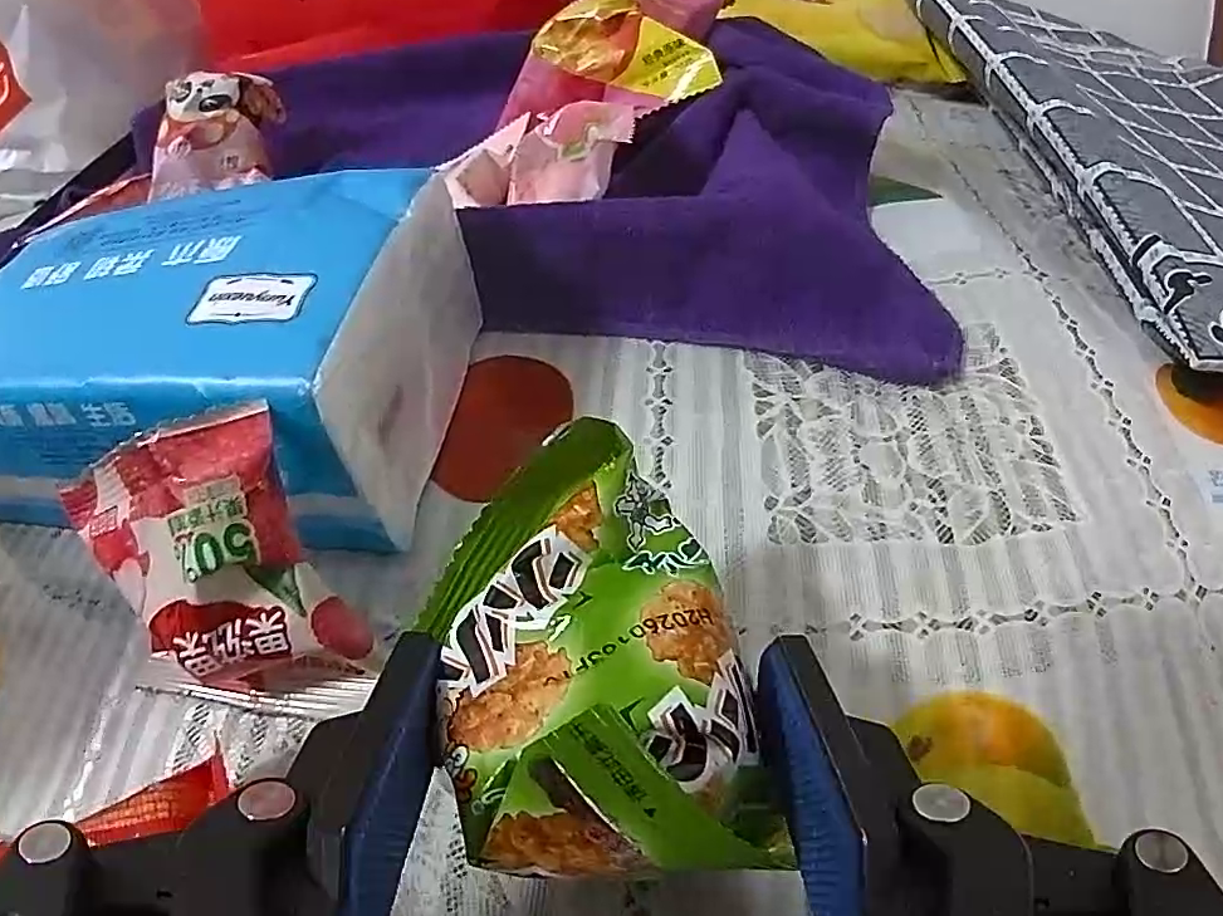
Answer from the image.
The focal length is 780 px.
Pushing the purple cloth at [730, 228] to the white plastic bag at [11, 29] moves it, in depth from the camera, farther
the depth move for the green snack packet to reach the white plastic bag at [11, 29], relative to the camera, is farther
For horizontal centring in the image, the white plastic bag at [11, 29] has to move to the right.
